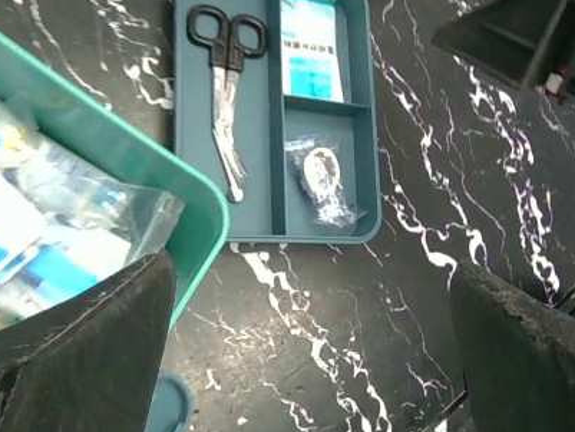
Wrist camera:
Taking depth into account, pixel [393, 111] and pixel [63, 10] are twenty-seven centimetres apart.
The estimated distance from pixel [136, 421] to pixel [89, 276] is seventeen centimetres.
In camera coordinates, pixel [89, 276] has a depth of twenty-eight centimetres.
